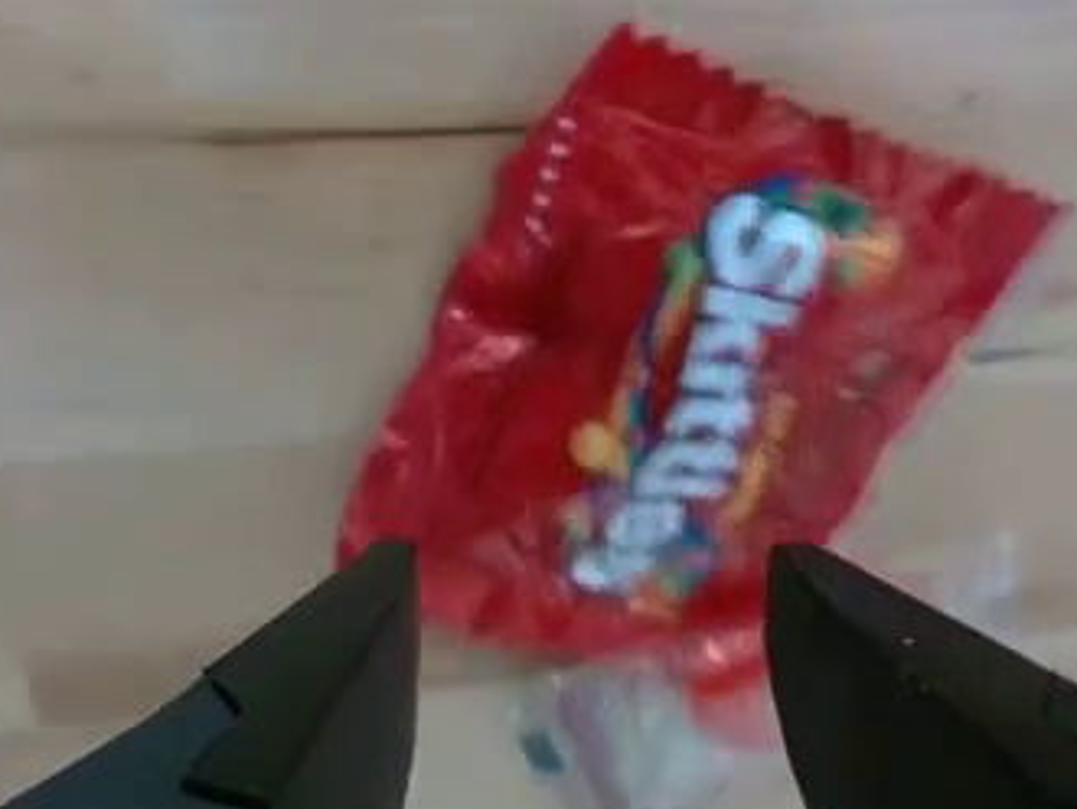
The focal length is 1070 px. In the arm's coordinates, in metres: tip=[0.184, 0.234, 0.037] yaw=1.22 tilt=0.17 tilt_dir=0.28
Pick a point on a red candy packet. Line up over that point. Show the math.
Red candy packet: at (732, 275)
Spot straight below the gripper: (579, 452)
Offset right in the image ≈ 0.017 m
Offset up in the image ≈ 0.023 m
Image right, in the arm's axes = (cos(yaw), sin(yaw)) = (cos(1.22), sin(1.22)) = (0.344, 0.939)
Image up, in the arm's axes = (-sin(yaw), cos(yaw)) = (-0.939, 0.344)
Move = offset right × image right + offset up × image up = 0.017 × (0.344, 0.939) + 0.023 × (-0.939, 0.344) = (-0.016, 0.024) m
New position = tip + move = (0.184, 0.234) + (-0.016, 0.024) = (0.168, 0.258) m
Length of the move = √((-0.016)² + 0.024²) = 0.029 m
Lined up before the move (within 0.02 m)? 0.029 ≥ 0.02, so no
